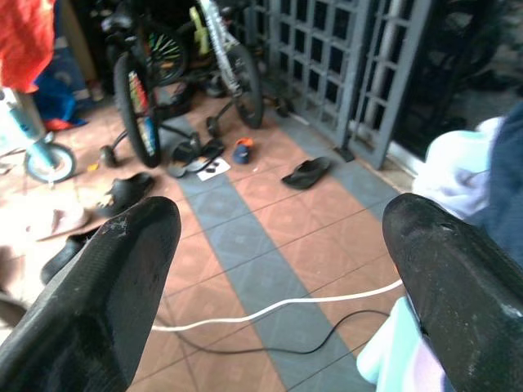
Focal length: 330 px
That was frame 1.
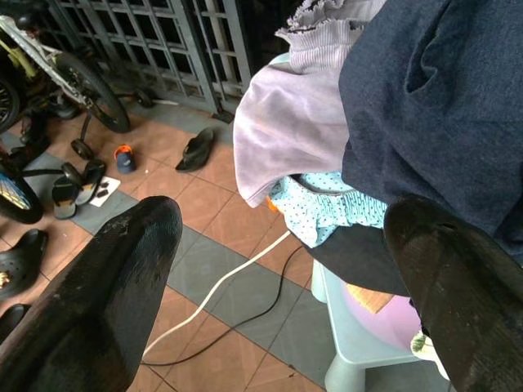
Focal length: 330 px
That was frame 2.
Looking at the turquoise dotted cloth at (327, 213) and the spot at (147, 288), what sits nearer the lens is the spot at (147, 288).
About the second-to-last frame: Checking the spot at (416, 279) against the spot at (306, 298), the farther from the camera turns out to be the spot at (306, 298).
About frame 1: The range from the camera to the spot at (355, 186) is 1229 millimeters.
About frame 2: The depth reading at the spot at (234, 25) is 1035 millimeters.
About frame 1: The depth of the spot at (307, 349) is 849 millimeters.
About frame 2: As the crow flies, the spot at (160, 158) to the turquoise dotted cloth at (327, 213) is 1073 millimeters.
